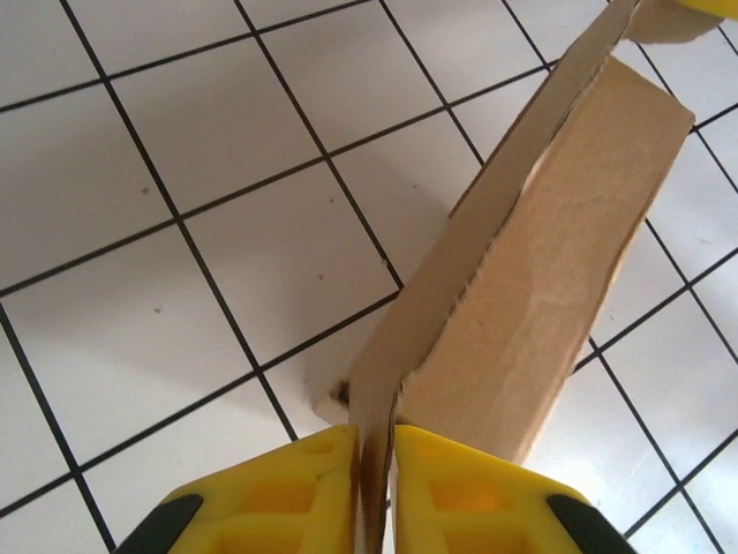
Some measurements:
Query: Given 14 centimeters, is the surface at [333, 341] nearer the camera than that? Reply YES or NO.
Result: NO
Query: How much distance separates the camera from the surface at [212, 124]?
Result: 28.4 centimeters
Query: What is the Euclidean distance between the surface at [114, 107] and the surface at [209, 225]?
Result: 9.3 centimeters
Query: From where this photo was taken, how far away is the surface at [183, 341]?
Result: 25.1 centimeters
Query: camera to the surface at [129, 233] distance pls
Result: 25.8 centimeters
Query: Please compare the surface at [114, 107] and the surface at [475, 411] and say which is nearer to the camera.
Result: the surface at [475, 411]
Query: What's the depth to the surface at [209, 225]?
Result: 26.9 centimeters
